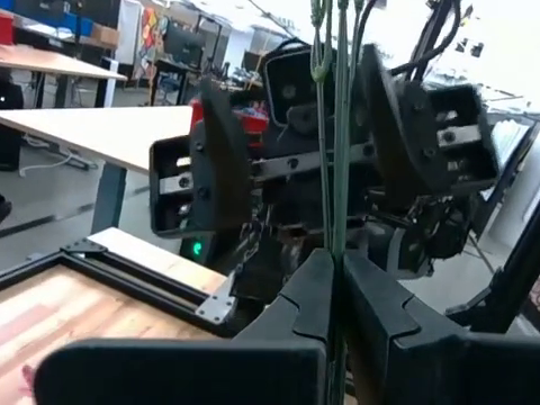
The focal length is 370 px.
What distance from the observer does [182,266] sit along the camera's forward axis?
0.809 metres

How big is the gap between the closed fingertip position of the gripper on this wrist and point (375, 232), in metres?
1.720

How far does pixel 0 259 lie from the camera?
204.9cm

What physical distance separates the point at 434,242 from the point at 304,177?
170.4 cm

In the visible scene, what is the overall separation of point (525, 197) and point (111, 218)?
4811mm

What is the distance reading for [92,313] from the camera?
0.626 m

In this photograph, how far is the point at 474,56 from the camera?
4.258 m

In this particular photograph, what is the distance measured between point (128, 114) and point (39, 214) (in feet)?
3.306

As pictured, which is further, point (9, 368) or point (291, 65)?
point (9, 368)

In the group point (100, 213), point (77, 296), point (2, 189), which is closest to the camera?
point (77, 296)

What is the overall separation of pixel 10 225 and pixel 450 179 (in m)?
2.759

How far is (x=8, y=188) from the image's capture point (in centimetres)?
279.8

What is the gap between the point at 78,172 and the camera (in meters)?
3.417

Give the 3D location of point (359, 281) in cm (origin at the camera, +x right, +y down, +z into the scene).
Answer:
(2.0, 1.8, 8.1)

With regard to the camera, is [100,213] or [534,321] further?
[534,321]

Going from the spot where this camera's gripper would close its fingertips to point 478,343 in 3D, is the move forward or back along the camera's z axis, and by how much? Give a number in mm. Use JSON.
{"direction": "back", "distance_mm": 71}

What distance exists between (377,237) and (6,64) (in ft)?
8.568

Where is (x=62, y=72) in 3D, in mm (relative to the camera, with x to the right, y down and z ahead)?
(-1587, -1000, 2948)

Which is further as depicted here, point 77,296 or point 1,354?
point 77,296

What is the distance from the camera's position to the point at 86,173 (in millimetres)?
3438

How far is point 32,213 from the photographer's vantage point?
8.384 feet

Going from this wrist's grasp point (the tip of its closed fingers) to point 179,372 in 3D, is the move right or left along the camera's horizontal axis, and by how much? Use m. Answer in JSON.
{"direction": "left", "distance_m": 0.029}

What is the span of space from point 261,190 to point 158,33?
5567mm

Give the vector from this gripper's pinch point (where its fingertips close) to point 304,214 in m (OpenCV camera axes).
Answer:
(-0.002, -0.014, 0.086)

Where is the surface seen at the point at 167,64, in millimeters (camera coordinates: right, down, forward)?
(-1404, -1901, 5172)

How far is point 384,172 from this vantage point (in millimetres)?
149

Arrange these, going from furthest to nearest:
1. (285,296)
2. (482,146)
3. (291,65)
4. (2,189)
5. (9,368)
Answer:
(2,189) > (9,368) > (291,65) > (482,146) > (285,296)
